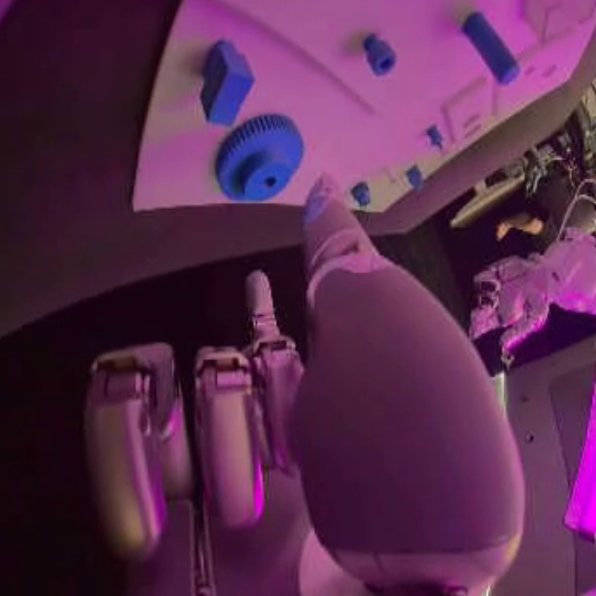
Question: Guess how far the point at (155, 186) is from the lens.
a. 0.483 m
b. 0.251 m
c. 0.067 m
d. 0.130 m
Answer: d.

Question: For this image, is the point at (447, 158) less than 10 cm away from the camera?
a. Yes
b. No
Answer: b.

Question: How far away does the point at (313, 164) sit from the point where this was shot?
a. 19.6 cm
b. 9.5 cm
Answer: a.

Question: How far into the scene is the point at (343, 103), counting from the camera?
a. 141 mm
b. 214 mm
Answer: a.

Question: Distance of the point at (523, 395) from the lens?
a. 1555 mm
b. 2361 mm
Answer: a.

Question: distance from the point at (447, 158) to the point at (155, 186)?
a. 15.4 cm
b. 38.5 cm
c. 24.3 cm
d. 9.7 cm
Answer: b.

